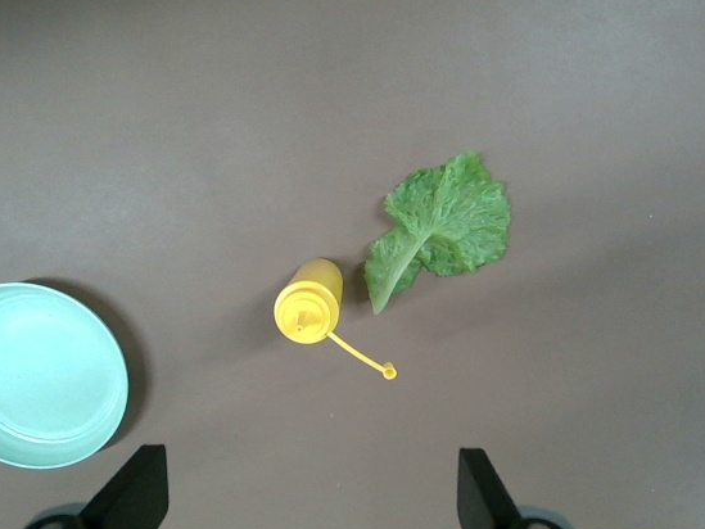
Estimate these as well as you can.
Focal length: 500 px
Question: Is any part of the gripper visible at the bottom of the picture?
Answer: Yes, two black fingers

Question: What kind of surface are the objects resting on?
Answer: A plain, smooth grey surface

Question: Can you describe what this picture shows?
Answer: A yellow squeeze bottle with an attached cap strap lies near a green lettuce leaf on a grey surface, with part of a mint green plate at the left and two black gripper fingers at the bottom edge.

Question: How far away does pixel (468, 439) sit from the point where this was shot?
Answer: 20.8in

Question: How far away does the lettuce at (442, 227) sit from the point where this was shot?
Answer: 18.6in

Question: Tell me the distance from the camera to pixel (579, 338).
Answer: 20.1in

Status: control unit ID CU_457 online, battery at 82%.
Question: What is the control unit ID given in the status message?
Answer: CU_457

